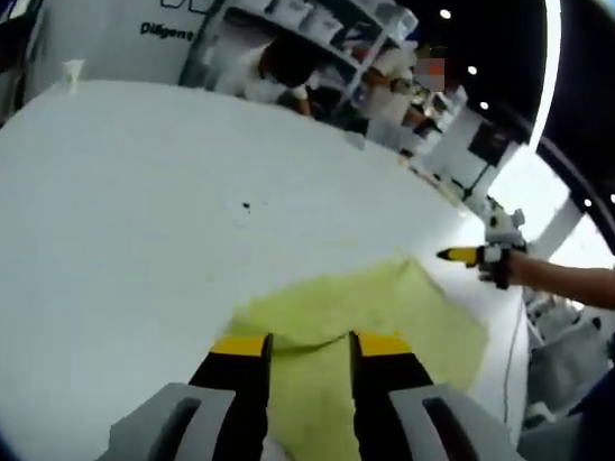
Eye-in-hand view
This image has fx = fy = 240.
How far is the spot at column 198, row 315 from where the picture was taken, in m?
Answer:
0.129 m
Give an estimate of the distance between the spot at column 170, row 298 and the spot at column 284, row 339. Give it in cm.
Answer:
7.7 cm
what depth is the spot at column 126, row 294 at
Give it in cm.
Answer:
11.2 cm
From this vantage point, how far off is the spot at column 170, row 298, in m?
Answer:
0.126 m
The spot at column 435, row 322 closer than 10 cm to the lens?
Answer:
nope
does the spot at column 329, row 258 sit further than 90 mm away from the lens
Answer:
yep
